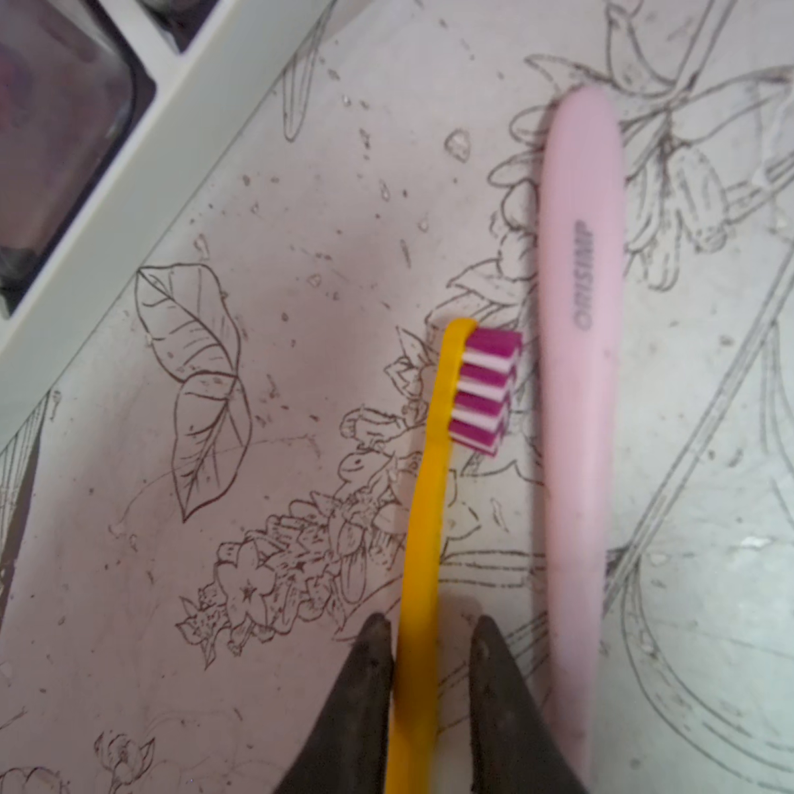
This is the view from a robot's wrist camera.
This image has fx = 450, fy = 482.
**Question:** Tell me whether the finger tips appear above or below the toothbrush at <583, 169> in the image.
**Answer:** below

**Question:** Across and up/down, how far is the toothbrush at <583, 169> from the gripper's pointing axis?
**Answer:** 28 millimeters to the right / 85 millimeters up

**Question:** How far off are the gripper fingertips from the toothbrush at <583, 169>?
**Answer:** 93 millimeters

